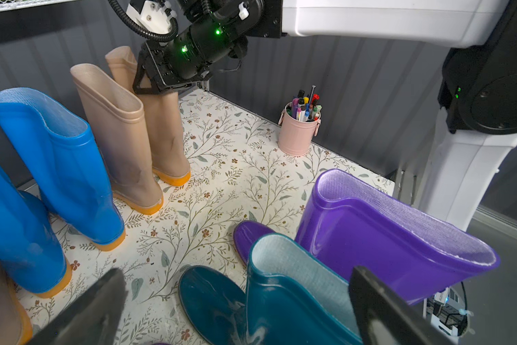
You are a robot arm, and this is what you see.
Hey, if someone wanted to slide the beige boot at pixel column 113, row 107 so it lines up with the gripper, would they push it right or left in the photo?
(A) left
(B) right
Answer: B
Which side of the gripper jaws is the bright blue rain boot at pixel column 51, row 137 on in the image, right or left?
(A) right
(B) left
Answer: B
